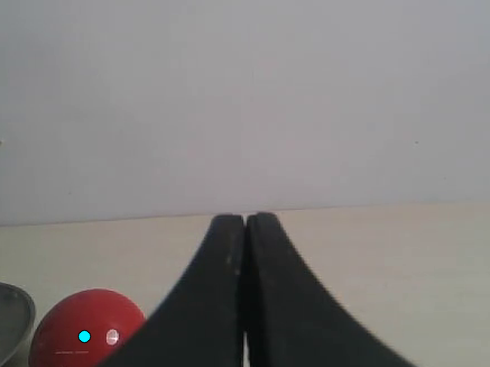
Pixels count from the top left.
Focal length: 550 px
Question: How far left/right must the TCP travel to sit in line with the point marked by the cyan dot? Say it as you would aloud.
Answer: left one hundred thirteen millimetres

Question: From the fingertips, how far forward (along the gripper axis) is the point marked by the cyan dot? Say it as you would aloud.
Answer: two hundred twenty-six millimetres

